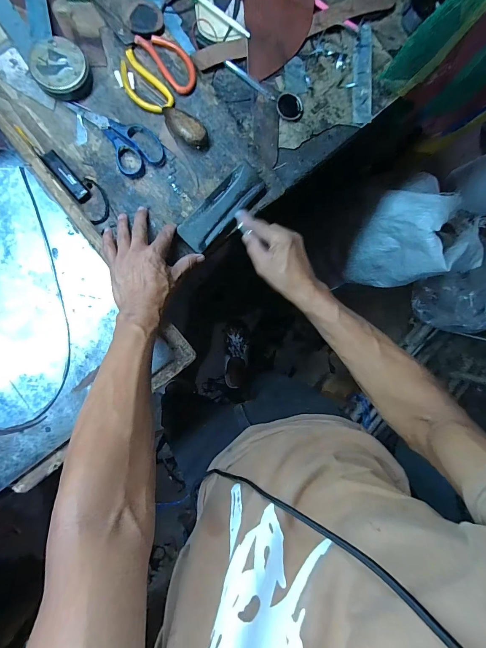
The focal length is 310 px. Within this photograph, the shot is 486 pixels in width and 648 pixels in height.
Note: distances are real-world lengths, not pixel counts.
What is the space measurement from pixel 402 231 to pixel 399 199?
0.086 m

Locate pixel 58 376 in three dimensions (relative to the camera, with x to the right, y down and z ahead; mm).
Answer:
(-258, 73, 432)

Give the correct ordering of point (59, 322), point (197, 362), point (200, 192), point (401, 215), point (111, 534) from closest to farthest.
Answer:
point (111, 534) < point (59, 322) < point (200, 192) < point (401, 215) < point (197, 362)

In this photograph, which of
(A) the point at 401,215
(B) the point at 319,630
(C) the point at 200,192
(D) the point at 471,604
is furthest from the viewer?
(A) the point at 401,215

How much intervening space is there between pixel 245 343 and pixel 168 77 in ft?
3.226

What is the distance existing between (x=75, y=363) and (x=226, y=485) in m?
0.261

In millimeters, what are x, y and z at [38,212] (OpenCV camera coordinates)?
(-283, -154, 423)

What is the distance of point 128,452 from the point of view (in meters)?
0.263

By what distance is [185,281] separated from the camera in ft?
4.272

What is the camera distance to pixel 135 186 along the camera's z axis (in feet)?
1.514

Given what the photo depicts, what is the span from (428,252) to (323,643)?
2.673 feet

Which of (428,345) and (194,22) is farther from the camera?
(428,345)

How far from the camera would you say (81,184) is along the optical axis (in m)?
0.451

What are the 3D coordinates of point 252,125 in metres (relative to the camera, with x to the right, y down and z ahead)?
(0.015, -0.318, 0.495)

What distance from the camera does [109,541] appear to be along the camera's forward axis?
214 mm

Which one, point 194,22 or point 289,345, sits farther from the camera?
point 289,345

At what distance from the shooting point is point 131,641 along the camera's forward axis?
179mm

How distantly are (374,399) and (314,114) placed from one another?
0.456 meters

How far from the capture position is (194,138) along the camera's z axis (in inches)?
17.62

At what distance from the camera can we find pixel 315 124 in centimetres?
50.6

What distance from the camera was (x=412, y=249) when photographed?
2.646 ft

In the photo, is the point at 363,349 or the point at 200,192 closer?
the point at 363,349

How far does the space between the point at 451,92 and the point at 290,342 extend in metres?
0.999
